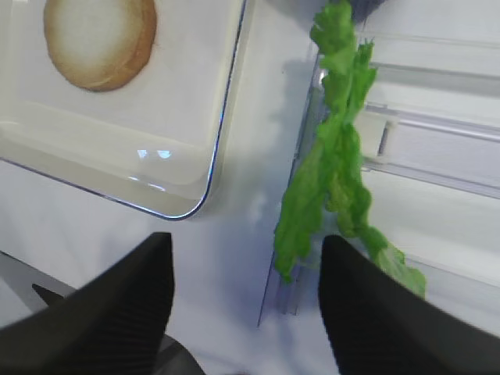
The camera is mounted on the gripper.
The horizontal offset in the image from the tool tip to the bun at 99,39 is 10.7 cm left.
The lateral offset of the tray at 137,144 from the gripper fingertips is 8.4 cm left.
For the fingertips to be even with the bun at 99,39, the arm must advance 18.5 cm.
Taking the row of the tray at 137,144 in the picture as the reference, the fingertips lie below it.
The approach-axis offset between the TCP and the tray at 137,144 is 17.0 cm.
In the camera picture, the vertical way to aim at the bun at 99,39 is up.
